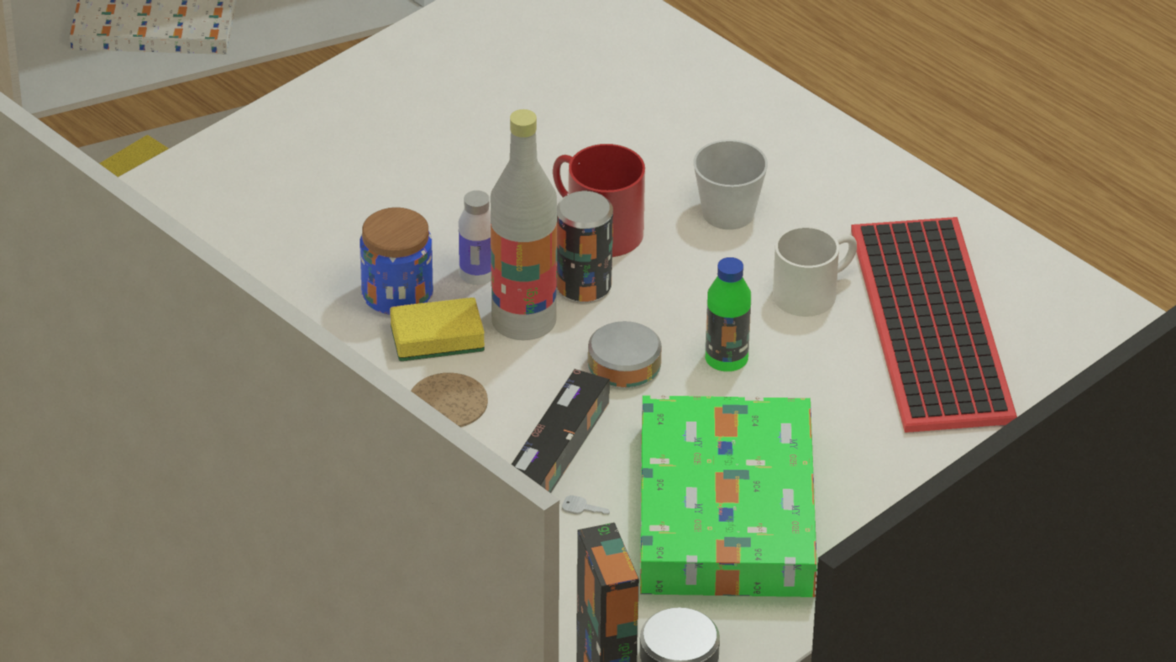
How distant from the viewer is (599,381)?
4459 millimetres

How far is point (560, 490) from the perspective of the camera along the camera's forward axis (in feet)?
14.37

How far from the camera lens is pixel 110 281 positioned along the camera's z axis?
4095 mm

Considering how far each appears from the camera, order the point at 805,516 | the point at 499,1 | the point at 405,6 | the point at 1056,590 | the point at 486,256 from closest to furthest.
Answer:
the point at 1056,590, the point at 805,516, the point at 486,256, the point at 499,1, the point at 405,6

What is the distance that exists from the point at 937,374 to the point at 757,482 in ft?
1.01

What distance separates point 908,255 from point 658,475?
517 mm

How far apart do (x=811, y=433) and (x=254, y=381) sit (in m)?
0.72

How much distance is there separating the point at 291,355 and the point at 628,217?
33.79 inches

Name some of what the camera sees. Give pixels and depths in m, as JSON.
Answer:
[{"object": "bottle", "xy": [728, 317], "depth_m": 4.476}, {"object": "mug", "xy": [808, 270], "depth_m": 4.556}]

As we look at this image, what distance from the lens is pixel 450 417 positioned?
446.3cm

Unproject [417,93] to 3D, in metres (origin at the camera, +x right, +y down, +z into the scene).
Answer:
(-0.214, -0.297, 4.915)

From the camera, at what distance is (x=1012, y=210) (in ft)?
19.11

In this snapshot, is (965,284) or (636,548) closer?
(636,548)

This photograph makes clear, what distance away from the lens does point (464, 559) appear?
3814mm

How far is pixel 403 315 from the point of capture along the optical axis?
14.940 feet

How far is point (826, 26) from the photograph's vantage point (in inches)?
242.49

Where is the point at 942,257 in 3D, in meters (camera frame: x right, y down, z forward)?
(0.421, -0.087, 4.660)

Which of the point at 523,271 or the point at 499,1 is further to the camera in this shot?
the point at 499,1
